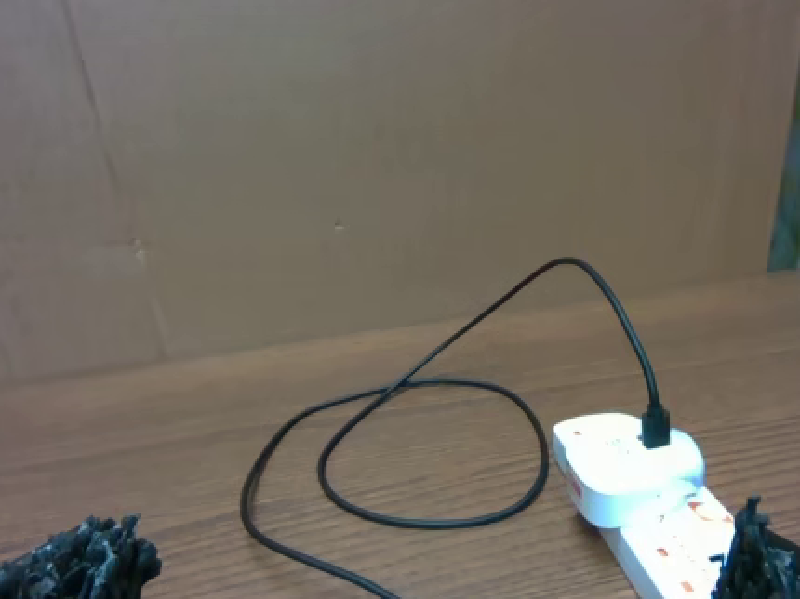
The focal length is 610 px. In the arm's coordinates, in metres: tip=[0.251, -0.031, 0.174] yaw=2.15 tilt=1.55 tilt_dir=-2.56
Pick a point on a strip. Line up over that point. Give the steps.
Strip: at (668, 566)
Spot straight below the gripper: below the picture
Offset right in the picture ≈ 0.097 m
Offset up in the picture ≈ 0.143 m
Picture right, in the arm's axes = (cos(yaw), sin(yaw)) = (cos(2.15), sin(2.15)) = (-0.547, 0.837)
Picture up, in the arm's axes = (-sin(yaw), cos(yaw)) = (-0.837, -0.547)
Move = offset right × picture right + offset up × picture up = 0.097 × (-0.547, 0.837) + 0.143 × (-0.837, -0.547) = (-0.173, 0.003) m
Goal = tip + move = (0.251, -0.031) + (-0.173, 0.003) = (0.078, -0.028) m
Length of the move = √((-0.173)² + 0.003²) = 0.173 m
Lined up to begin with (within 0.02 m)? 0.173 ≥ 0.02, so no
